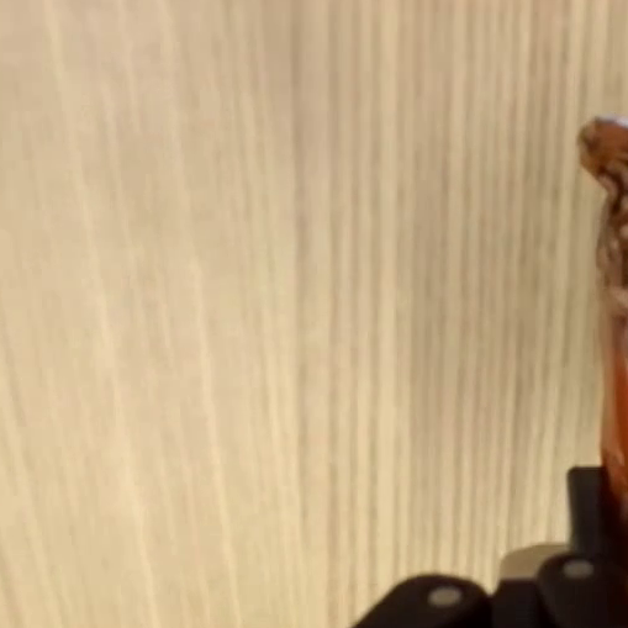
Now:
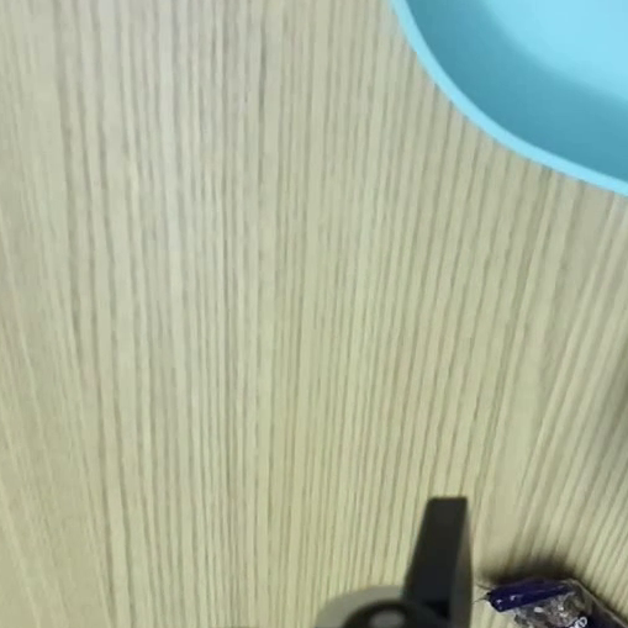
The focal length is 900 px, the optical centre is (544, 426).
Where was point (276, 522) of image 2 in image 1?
out of view
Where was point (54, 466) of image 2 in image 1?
out of view
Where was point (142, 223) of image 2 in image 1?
out of view
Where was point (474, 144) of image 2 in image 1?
out of view
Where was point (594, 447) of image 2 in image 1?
out of view
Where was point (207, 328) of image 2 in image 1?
out of view
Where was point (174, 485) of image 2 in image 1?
out of view
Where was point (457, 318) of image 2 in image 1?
out of view
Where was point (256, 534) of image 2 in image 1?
out of view
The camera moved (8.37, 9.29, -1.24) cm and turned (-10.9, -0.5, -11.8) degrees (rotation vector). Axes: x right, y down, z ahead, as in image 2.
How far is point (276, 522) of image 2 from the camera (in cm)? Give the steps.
In image 1: out of view, so can't triangulate
Depth by eye ≈ 38.4 cm
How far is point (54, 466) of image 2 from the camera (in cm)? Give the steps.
In image 1: out of view, so can't triangulate
Depth by eye ≈ 37.0 cm
